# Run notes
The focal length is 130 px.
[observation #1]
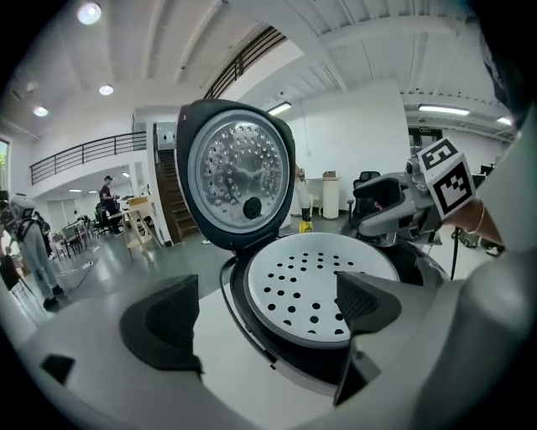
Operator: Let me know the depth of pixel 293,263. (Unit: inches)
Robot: 10 inches
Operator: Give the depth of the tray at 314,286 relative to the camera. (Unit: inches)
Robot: 7 inches
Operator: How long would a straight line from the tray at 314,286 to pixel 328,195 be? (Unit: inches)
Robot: 88 inches
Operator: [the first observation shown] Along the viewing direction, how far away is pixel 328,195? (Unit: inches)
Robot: 84 inches
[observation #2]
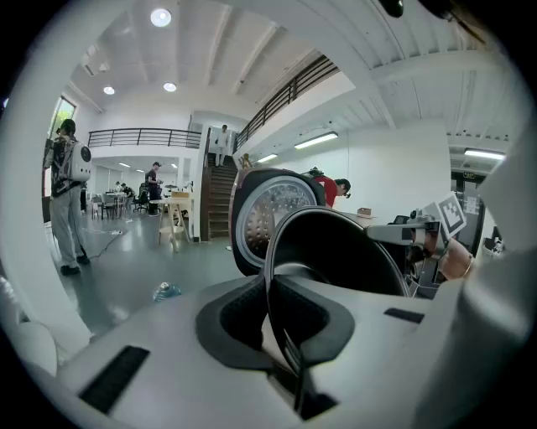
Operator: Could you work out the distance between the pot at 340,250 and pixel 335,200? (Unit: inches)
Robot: 114 inches
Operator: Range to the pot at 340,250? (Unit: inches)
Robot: 7 inches
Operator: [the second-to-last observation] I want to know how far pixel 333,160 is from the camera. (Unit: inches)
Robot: 88 inches
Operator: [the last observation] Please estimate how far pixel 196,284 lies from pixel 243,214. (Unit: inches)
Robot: 54 inches
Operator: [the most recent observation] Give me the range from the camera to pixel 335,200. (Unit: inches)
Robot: 105 inches
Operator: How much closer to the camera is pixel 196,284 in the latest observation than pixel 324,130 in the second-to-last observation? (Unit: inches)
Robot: 41 inches
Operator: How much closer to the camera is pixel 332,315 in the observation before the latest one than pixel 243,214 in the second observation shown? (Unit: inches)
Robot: 4 inches
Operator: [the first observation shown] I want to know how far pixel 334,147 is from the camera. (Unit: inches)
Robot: 84 inches
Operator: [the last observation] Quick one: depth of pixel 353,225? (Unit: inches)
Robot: 7 inches
